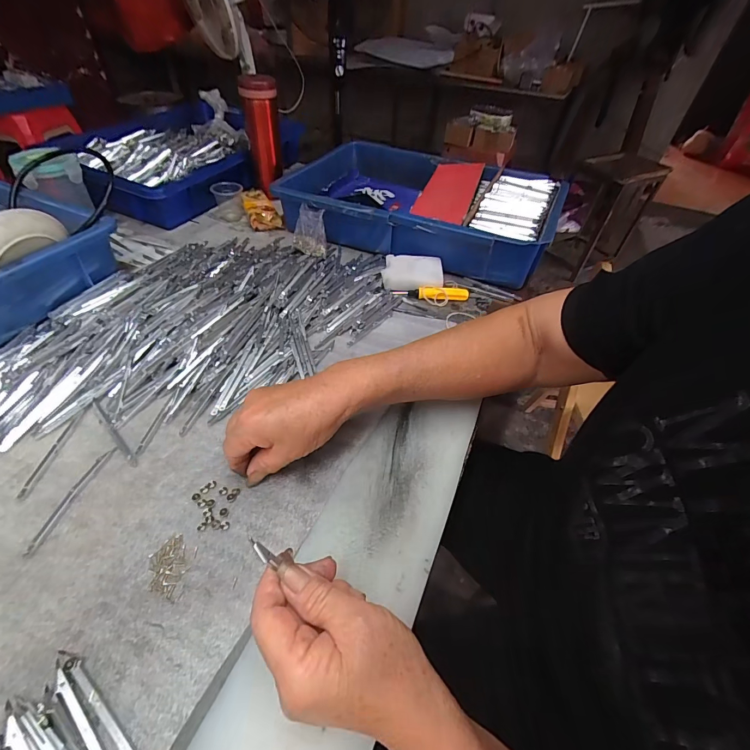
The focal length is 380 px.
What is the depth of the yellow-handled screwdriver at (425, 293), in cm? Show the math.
Edges: (393, 294), (470, 294)
True span across the view ~ 10.7 cm
Span in the image = 470 - 393 = 77 px
Distance = focal length * true span / span in the image = 380 * 10.7 / 77 = 52.8 cm
